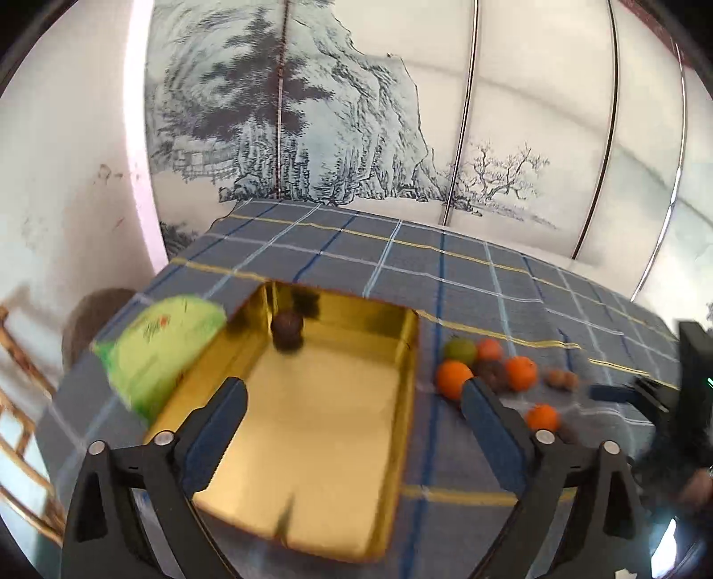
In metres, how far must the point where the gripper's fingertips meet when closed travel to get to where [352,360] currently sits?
0.154

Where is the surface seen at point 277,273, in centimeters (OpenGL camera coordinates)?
(-11.7, 4.5, -40.2)

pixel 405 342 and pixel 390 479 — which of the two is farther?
pixel 405 342

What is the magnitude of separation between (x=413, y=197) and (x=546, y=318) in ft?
1.657

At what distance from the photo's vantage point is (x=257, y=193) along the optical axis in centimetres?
73.7

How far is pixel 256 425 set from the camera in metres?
0.211

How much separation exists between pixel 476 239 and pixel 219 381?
59.9cm

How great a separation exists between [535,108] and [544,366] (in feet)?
2.326

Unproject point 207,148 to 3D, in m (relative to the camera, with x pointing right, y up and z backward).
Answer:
(-0.440, 0.460, -0.640)

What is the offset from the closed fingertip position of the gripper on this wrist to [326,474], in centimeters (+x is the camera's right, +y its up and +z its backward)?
(-2.2, -10.0, -5.4)

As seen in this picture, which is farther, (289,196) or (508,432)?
(289,196)

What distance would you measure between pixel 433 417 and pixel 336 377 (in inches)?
4.01

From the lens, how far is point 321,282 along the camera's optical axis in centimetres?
39.0

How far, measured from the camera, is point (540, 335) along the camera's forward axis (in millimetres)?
337

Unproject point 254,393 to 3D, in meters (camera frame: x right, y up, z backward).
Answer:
(-0.094, -0.086, -0.236)

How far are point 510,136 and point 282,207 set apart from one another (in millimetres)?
661

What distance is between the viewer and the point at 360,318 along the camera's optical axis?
305 mm

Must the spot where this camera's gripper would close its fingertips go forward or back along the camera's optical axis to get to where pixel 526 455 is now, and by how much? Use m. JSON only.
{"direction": "back", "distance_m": 0.074}

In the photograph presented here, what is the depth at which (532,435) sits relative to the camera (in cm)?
6.3

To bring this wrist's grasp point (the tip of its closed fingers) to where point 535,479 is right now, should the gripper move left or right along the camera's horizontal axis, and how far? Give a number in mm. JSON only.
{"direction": "right", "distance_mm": 45}

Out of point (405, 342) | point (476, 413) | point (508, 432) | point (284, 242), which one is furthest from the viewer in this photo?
point (284, 242)

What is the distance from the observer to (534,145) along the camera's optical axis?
0.561m

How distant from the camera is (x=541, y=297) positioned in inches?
16.63

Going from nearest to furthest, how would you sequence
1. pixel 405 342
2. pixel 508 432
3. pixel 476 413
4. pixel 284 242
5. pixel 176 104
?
pixel 508 432 < pixel 476 413 < pixel 405 342 < pixel 284 242 < pixel 176 104

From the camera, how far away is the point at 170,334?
0.200 metres

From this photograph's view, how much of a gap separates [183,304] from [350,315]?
17.8cm

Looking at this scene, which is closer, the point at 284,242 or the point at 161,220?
the point at 284,242
